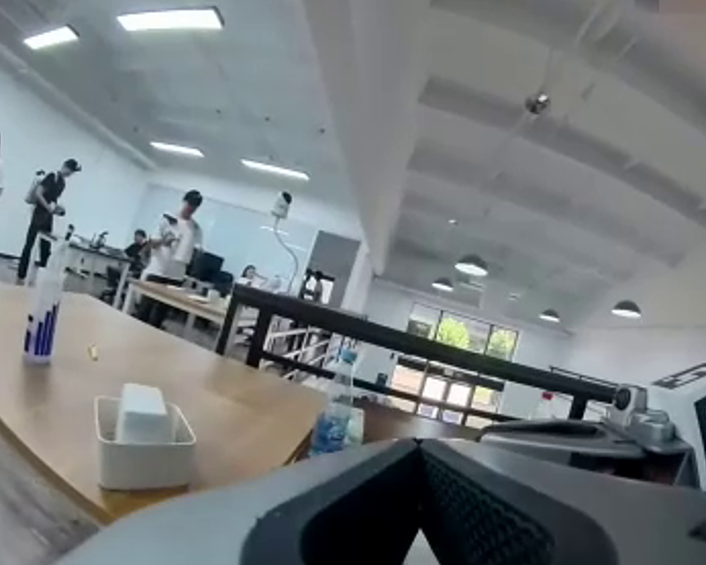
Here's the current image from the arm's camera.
Let me know how far beyond the spot at (x=692, y=447) the spot at (x=229, y=45) sits along the viewing direction. Answer in m. A rough figure will do. -> 3.2 m
Where along the depth axis is the spot at (x=221, y=182), counting from the camera? Answer in m. A rough figure will do. -> 5.8 m
Looking at this photo, what's the depth of the spot at (x=241, y=441)? Answer in m. A rough figure will do. -> 0.5 m
Please verify whether the lens is less than 6.7 m from the spot at (x=484, y=223). Return a boolean. -> true
Which one is closer to the lens, the spot at (x=515, y=56) or the spot at (x=539, y=235), in this image? -> the spot at (x=515, y=56)
